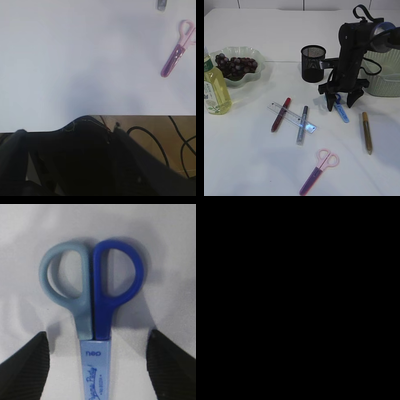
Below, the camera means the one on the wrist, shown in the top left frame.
To reach the pink-and-purple scissors at (179, 48), the hand has to go right.
The camera's distance to the pink-and-purple scissors at (179, 48) comes out to 41 centimeters.
